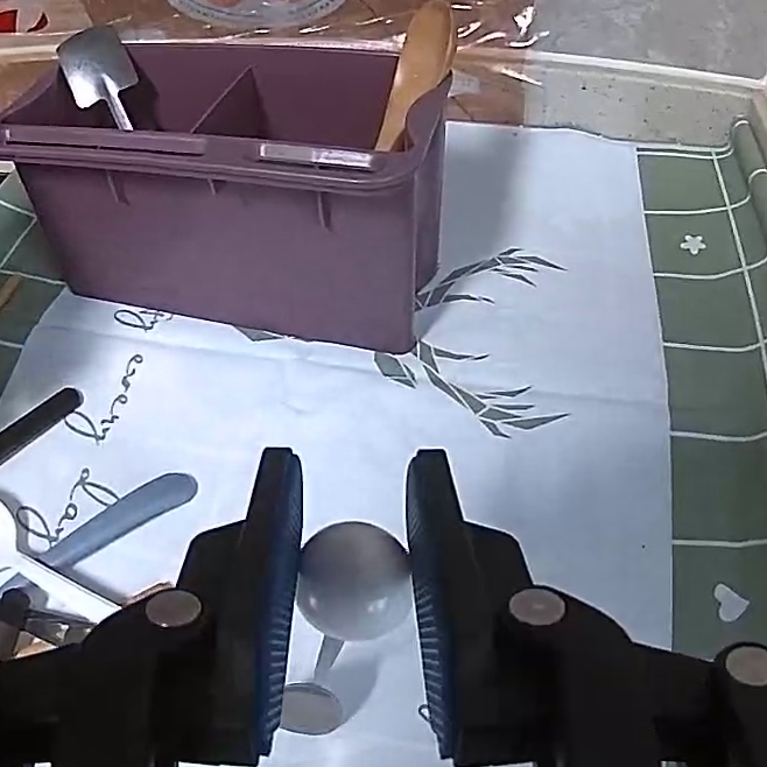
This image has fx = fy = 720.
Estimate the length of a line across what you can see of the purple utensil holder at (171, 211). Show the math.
Physical size ~ 13.0 cm
Opposite edges: (200, 317), (220, 42)
Size in pixels = sqrt((220 - 200)**2 + (317 - 42)**2) = 276 px
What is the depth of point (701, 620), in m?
0.216
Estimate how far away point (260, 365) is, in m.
0.313
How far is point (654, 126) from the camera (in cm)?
39.7
